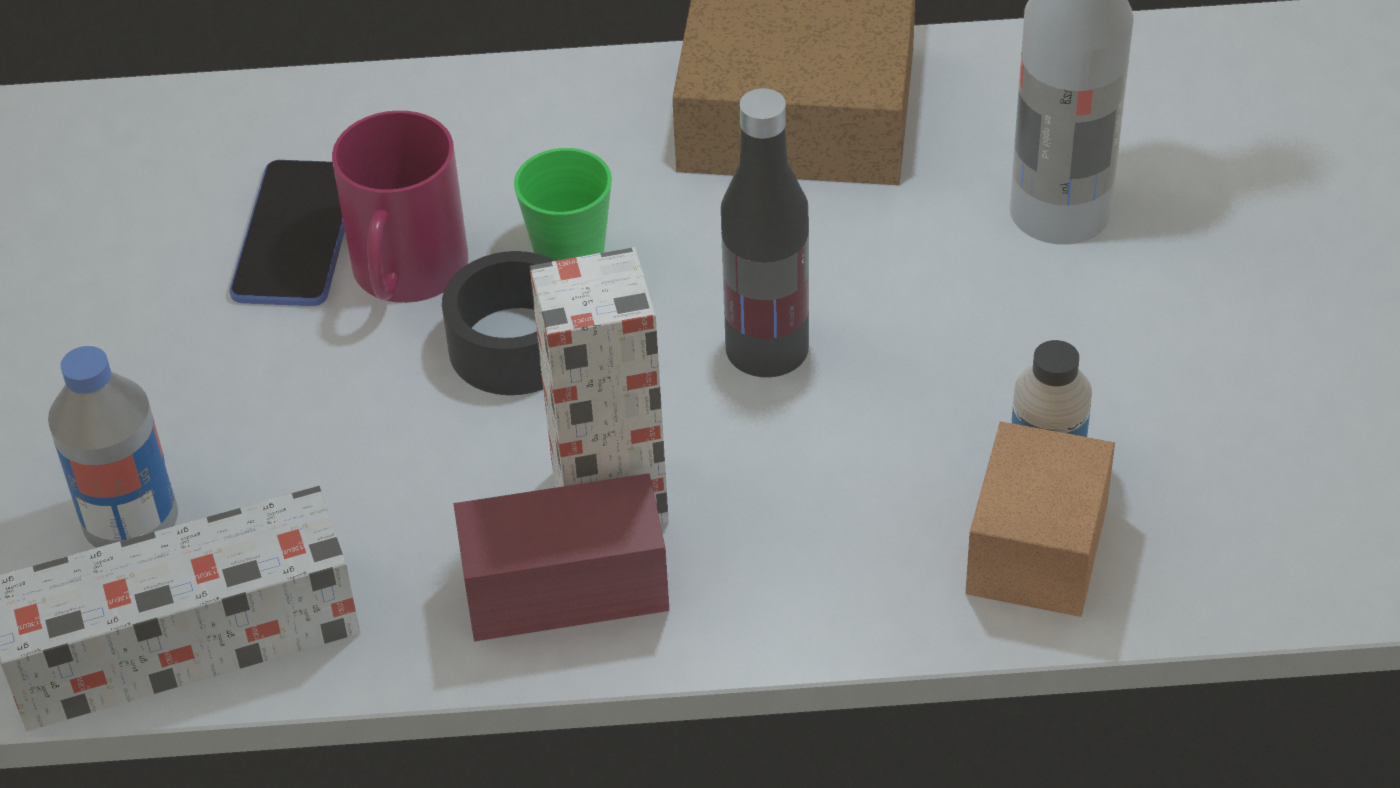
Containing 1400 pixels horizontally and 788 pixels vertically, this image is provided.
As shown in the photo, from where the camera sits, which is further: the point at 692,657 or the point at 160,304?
the point at 160,304

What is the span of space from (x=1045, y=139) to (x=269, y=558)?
63.0cm

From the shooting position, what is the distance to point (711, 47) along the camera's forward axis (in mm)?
1996

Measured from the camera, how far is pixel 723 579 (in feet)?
5.727

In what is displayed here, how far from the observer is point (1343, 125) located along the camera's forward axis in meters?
2.028

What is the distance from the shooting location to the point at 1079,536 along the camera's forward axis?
5.499 ft

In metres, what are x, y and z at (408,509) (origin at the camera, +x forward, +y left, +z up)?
(1.796, 0.199, -0.079)

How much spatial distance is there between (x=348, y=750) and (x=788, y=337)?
0.953m

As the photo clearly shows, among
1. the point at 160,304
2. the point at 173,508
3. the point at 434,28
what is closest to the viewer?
the point at 173,508

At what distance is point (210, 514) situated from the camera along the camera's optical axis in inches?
70.79

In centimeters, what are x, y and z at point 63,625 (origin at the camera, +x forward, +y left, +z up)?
(164.4, 39.8, -14.5)

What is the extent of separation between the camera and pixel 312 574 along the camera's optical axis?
1666mm

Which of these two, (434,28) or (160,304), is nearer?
(160,304)

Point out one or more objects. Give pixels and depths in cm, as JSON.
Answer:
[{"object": "box", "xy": [1039, 518], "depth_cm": 168.7}, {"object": "bottle", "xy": [110, 451], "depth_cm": 170.2}]

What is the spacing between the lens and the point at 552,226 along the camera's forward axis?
1.887m

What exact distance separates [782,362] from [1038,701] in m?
0.876

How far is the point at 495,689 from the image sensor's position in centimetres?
169.1

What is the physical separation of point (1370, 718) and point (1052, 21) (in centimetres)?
105.9
